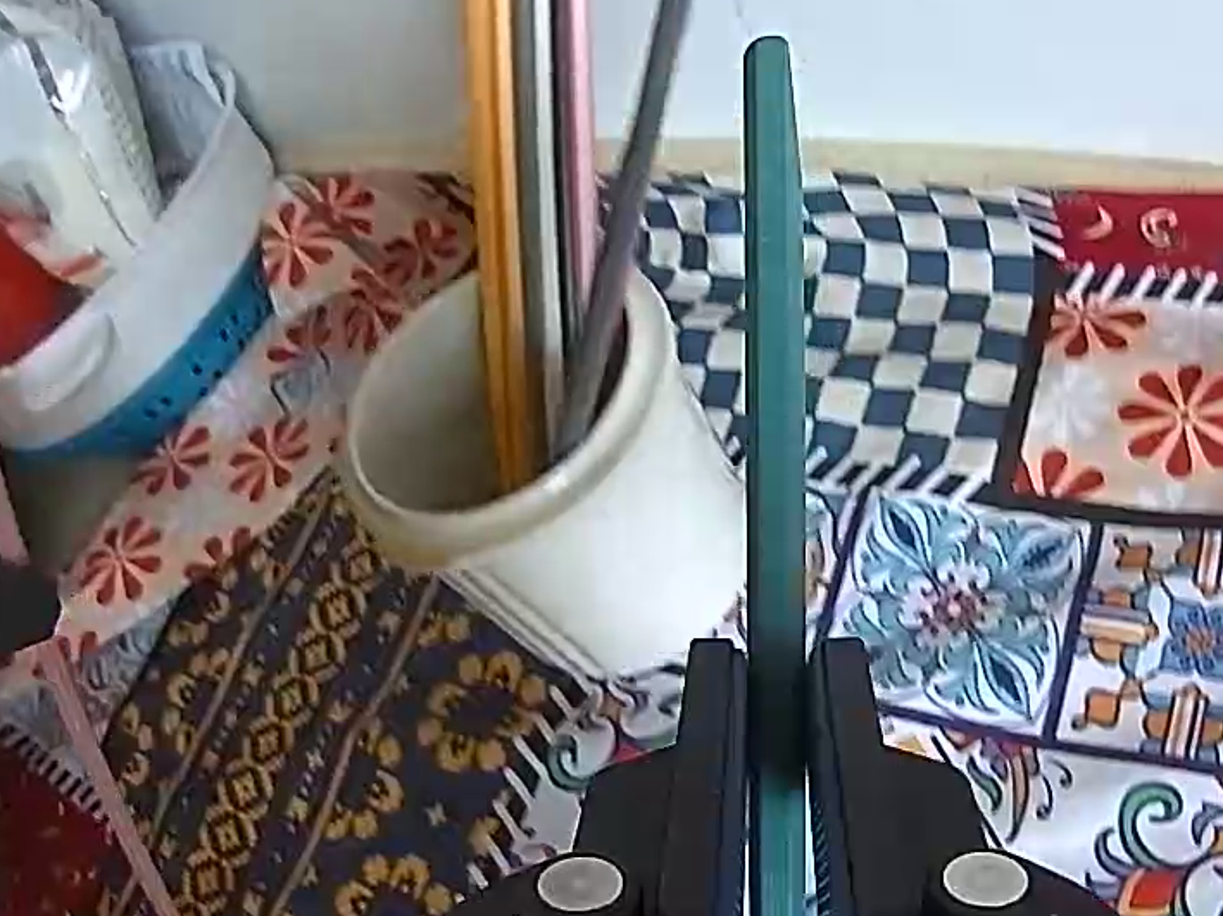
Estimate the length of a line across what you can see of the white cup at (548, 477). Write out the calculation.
Physical size: about 8.6 cm
Edge pixels: (383, 548), (703, 411)
Size in the image = sqrt((703 - 383)^2 + (548 - 411)^2) = 348 px
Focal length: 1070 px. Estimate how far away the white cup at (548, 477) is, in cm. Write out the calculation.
Depth = focal length * physical size / size in the image = 1070 * 8.6 / 348 = 26.4 cm
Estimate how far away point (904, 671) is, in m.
0.27
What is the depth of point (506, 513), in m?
0.23
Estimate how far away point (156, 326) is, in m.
0.36
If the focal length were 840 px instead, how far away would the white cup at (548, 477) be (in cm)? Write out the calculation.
Depth = focal length * physical size / size in the image = 840 * 8.6 / 348 = 20.8 cm
